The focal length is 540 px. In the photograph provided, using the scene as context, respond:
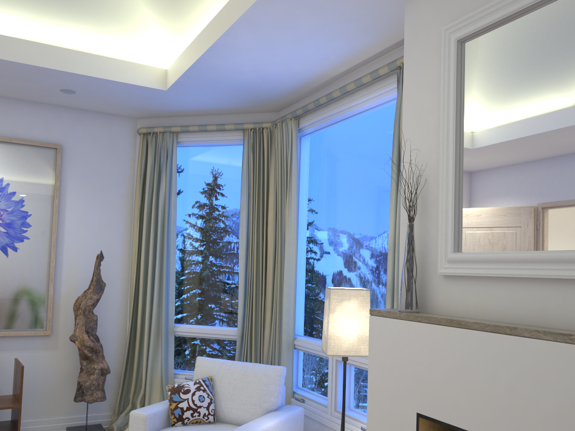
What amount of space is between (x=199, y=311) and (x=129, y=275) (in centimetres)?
66

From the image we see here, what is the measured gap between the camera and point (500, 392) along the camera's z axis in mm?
1623

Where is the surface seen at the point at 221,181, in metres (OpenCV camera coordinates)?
(-0.53, -0.27, 4.32)

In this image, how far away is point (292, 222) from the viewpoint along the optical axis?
3.78 metres

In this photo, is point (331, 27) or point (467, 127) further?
point (331, 27)

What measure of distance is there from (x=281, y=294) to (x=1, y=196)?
7.16ft

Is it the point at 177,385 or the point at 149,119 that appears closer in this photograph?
the point at 177,385

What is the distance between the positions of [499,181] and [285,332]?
222 centimetres

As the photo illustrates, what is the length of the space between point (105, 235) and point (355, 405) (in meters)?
2.41

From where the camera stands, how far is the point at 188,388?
318 cm

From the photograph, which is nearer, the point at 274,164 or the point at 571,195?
the point at 571,195

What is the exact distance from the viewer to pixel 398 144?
2785mm

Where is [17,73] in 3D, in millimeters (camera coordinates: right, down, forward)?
(-1753, -921, 3520)

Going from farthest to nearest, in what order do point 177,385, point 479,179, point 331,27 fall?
point 177,385 > point 331,27 > point 479,179

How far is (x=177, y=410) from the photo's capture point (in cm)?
308

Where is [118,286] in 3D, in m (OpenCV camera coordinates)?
(-1.36, 0.57, 4.31)

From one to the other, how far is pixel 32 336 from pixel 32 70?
193 cm

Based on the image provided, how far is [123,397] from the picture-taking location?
13.8ft

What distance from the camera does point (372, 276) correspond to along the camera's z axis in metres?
3.13

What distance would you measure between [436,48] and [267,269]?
2.22m

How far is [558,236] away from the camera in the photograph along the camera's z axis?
1606 mm

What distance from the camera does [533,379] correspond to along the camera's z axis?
153cm

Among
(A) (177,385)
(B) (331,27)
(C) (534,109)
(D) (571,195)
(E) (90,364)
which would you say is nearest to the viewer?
(D) (571,195)
